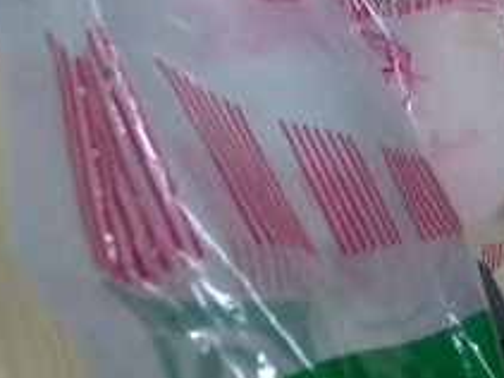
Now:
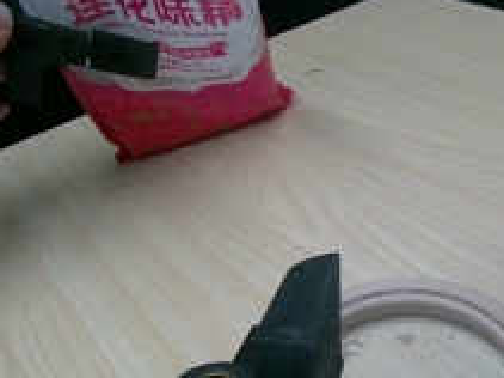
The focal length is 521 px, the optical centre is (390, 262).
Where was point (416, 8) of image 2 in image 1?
out of view
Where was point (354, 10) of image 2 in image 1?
out of view
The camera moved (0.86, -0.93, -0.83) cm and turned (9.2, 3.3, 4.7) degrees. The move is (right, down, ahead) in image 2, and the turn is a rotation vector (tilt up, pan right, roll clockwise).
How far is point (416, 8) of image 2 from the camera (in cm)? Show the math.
Same point in image 1: out of view, so can't triangulate
Estimated depth: about 58.5 cm
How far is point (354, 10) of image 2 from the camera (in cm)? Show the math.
Same point in image 1: out of view, so can't triangulate
Estimated depth: about 59.7 cm
